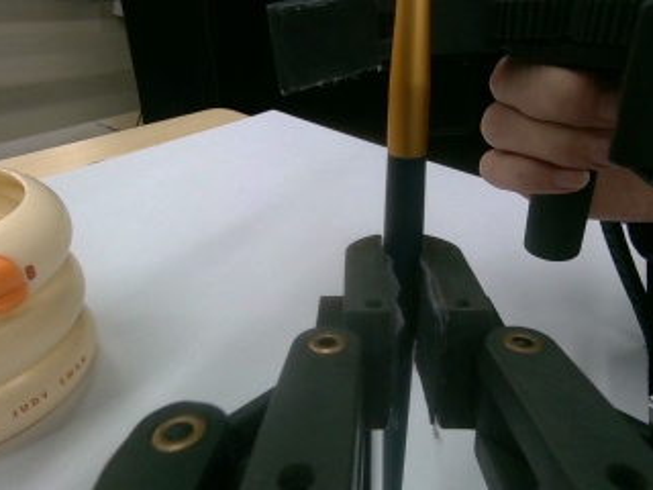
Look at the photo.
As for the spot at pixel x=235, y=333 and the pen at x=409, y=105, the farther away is the spot at pixel x=235, y=333.
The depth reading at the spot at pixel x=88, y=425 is 22 cm.
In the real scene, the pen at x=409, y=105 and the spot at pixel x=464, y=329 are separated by 4 cm, point to point.
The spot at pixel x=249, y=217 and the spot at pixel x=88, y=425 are 21 cm apart.
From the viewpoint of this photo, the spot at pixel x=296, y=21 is 12 cm away.
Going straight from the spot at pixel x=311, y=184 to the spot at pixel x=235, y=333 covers 22 cm.
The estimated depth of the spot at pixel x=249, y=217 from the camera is 39 cm.
